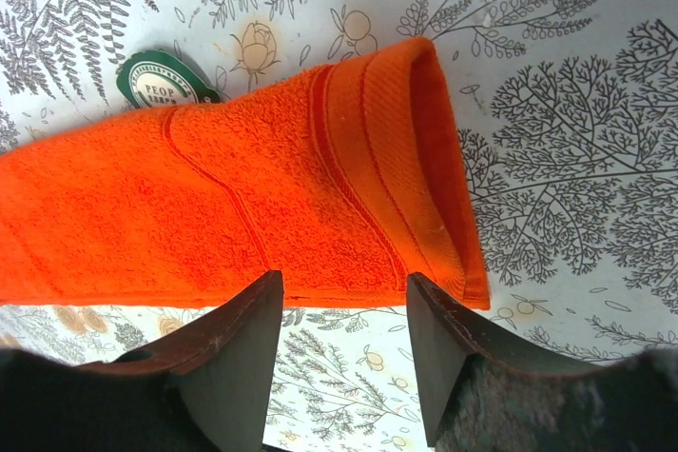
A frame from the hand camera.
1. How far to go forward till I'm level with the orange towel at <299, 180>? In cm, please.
~3.3 centimetres
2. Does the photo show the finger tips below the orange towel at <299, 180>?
yes
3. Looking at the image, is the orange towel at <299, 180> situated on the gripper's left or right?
left
